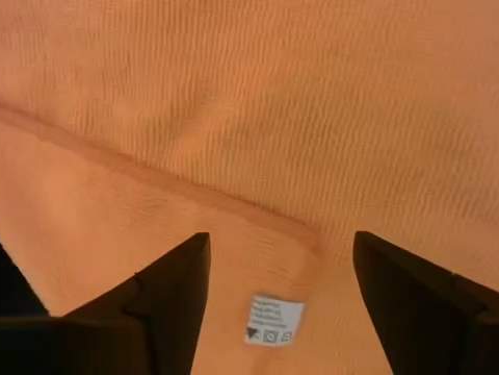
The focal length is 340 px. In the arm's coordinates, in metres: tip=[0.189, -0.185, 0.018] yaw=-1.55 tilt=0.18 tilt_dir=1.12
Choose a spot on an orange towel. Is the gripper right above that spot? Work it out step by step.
Orange towel: at (282, 124)
Spot straight below the gripper: (288, 228)
Offset right in the picture ≈ -0.003 m
Offset up in the picture ≈ 0.039 m
Picture right, in the arm's axes = (cos(yaw), sin(yaw)) = (cos(-1.55), sin(-1.55)) = (0.021, -1.000)
Picture up, in the arm's axes = (-sin(yaw), cos(yaw)) = (1.000, 0.021)
Move = offset right * picture right + offset up * picture up = -0.003 * (0.021, -1.000) + 0.039 * (1.000, 0.021) = (0.039, 0.004) m
New position = tip + move = (0.189, -0.185) + (0.039, 0.004) = (0.228, -0.181) m
Length of the move = sqrt(0.039^2 + 0.004^2) = 0.039 m
Lined up (within 0.02 m)? 0.039 >= 0.02, so no
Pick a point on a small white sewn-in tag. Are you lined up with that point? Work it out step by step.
Small white sewn-in tag: at (274, 318)
Spot straight below the gripper: (288, 228)
Offset right in the picture ≈ -0.005 m
Offset up in the picture ≈ -0.040 m
Picture right, in the arm's axes = (cos(yaw), sin(yaw)) = (cos(-1.55), sin(-1.55)) = (0.021, -1.000)
Picture up, in the arm's axes = (-sin(yaw), cos(yaw)) = (1.000, 0.021)
Move = offset right * picture right + offset up * picture up = -0.005 * (0.021, -1.000) + (-0.040) * (1.000, 0.021) = (-0.040, 0.004) m
New position = tip + move = (0.189, -0.185) + (-0.040, 0.004) = (0.149, -0.181) m
Length of the move = sqrt((-0.040)^2 + 0.004^2) = 0.040 m
Lined up (within 0.02 m)? 0.040 >= 0.02, so no
